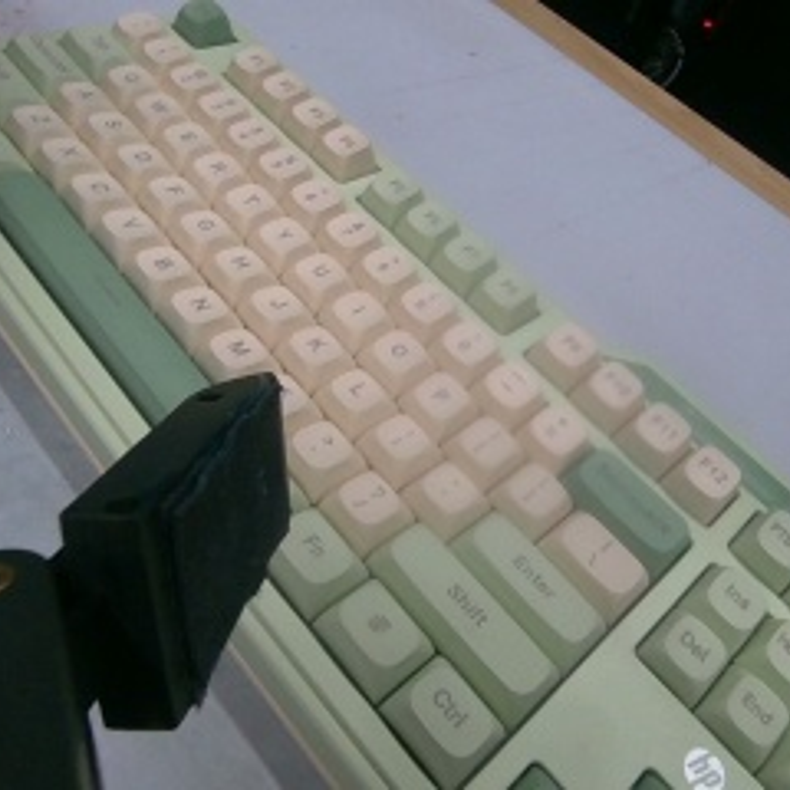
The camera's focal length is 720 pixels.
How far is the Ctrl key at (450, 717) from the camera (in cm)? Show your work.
Physical span ~ 1.7 cm
Edges: (413, 750), (475, 696)
Apparent span = sqrt((475 - 413)**2 + (750 - 696)**2) = 82 px
Distance from the camera = focal length * physical span / apparent span = 720 * 1.7 / 82 = 14.9 cm
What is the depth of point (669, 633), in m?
0.176
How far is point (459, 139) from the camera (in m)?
0.360
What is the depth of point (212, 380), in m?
0.193
